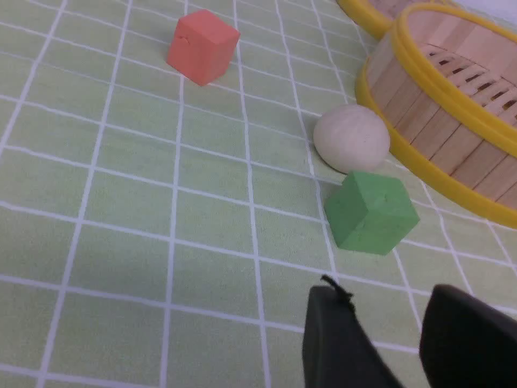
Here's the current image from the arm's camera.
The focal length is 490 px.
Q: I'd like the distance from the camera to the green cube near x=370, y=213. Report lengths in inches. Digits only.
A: 10.8
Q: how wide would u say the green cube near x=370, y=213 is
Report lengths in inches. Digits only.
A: 2.2
